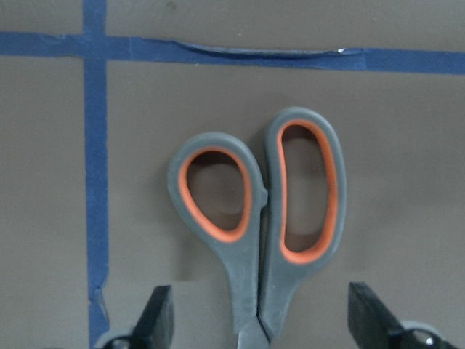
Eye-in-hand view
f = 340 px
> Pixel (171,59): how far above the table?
0.0 inches
